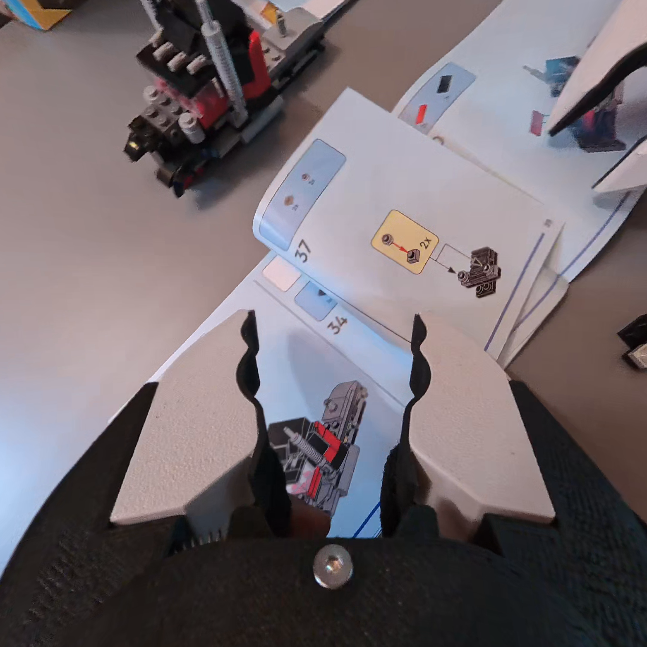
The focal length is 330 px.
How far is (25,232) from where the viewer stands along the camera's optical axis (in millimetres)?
190

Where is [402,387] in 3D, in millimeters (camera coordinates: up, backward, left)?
(-31, -155, -38)

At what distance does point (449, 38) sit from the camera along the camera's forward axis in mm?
201

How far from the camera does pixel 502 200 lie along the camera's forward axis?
0.165m

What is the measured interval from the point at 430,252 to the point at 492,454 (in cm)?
10.6

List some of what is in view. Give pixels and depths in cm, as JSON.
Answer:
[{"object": "open instruction booklet", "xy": [412, 219], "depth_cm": 15.6}]

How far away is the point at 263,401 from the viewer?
0.159 meters

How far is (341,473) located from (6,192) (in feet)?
0.776

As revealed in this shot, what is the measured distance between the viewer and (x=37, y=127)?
0.206 metres

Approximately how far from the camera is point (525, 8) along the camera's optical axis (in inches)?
7.98

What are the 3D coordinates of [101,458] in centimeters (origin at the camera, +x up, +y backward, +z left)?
(-2.8, -7.1, 4.6)

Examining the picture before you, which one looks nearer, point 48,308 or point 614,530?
point 614,530

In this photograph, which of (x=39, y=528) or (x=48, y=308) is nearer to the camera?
(x=39, y=528)

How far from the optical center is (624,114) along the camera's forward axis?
180 millimetres

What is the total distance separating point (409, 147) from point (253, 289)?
104mm

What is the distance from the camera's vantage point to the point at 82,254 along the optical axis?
0.185m

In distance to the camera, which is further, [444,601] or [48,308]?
[48,308]

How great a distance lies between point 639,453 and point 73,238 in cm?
29.8
